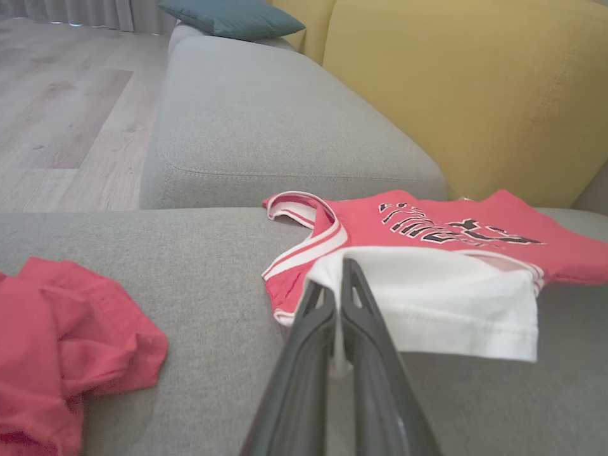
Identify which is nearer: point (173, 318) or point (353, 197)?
point (173, 318)

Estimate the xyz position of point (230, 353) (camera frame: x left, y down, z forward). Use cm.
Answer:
(4.5, 7.8, 19.2)

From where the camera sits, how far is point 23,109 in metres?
1.288

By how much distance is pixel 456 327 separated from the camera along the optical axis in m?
0.116

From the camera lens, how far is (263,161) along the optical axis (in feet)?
1.624

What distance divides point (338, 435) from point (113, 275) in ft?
0.620

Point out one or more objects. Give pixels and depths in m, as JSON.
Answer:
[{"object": "yellow back cushion", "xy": [489, 95], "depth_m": 0.567}]

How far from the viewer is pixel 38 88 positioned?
1492 mm

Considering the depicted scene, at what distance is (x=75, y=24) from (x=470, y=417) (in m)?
3.774

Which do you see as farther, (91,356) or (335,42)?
(335,42)

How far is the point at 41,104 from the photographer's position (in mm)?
1360

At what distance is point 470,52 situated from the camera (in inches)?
24.10

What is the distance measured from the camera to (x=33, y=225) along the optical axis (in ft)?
0.933

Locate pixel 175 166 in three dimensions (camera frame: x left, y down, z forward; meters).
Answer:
(0.183, -0.087, 0.469)

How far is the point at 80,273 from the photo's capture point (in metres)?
0.211

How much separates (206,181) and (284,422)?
442 millimetres

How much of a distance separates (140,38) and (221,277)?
322.8 cm

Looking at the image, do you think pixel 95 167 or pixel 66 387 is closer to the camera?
pixel 66 387
